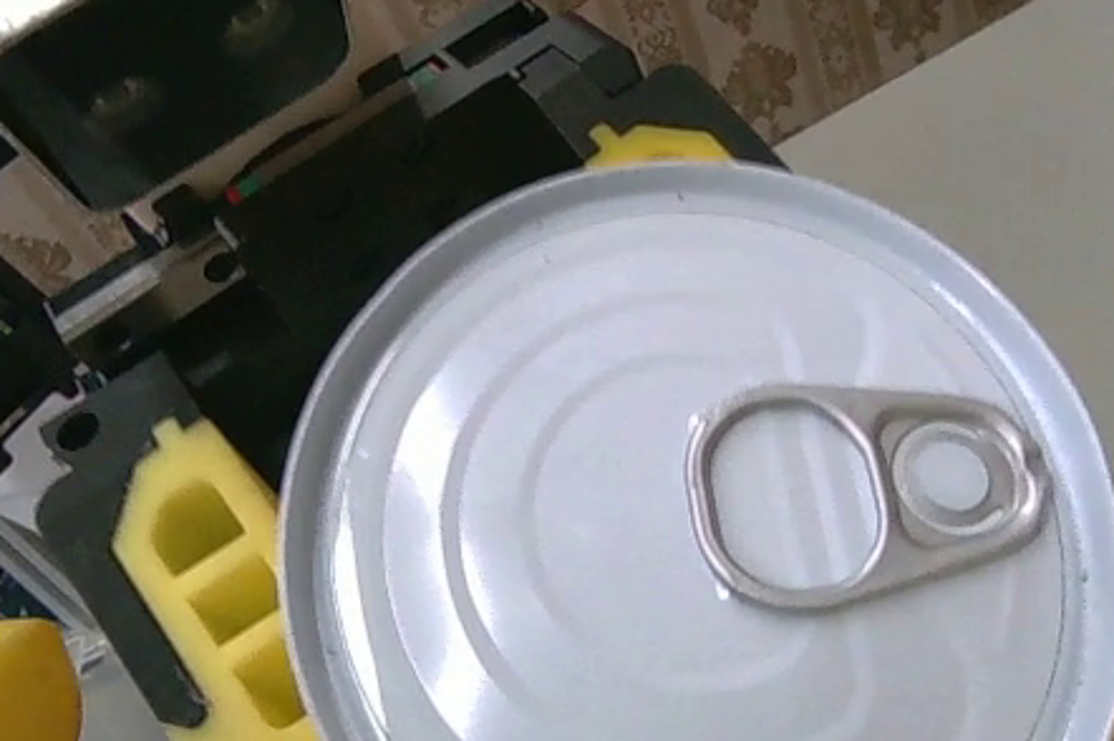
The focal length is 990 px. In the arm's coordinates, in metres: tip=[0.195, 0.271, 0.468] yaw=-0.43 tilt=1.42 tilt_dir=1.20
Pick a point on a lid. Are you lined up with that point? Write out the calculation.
Lid: pixel (712, 540)
Going straight down, the gripper lands at: (566, 661)
Offset right in the picture ~ 0.017 m
Offset up in the picture ~ 0.001 m
Picture right, in the arm's axes = (cos(yaw), sin(yaw)) = (cos(-0.43), sin(-0.43)) = (0.909, -0.417)
Picture up, in the arm's axes = (-sin(yaw), cos(yaw)) = (0.417, 0.909)
Move = offset right * picture right + offset up * picture up = 0.017 * (0.909, -0.417) + 0.001 * (0.417, 0.909) = (0.016, -0.006) m
Target = tip + move = (0.195, 0.271) + (0.016, -0.006) = (0.211, 0.265) m
Length of the move = sqrt(0.016**2 + (-0.006)**2) = 0.017 m
Lined up (within 0.02 m)? 0.017 < 0.02, so yes
